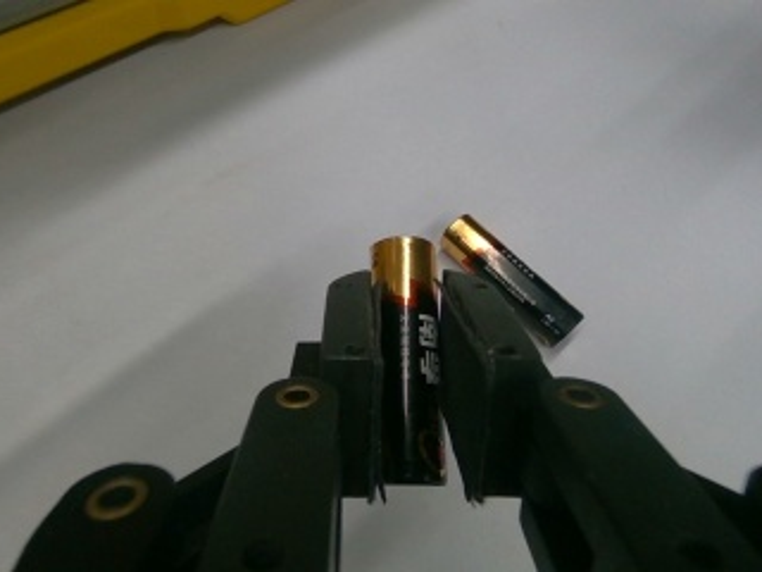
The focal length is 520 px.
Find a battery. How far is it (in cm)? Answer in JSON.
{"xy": [551, 315], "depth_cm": 15.4}
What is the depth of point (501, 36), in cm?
23.0
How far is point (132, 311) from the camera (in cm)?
15.3
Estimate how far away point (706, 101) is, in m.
0.218
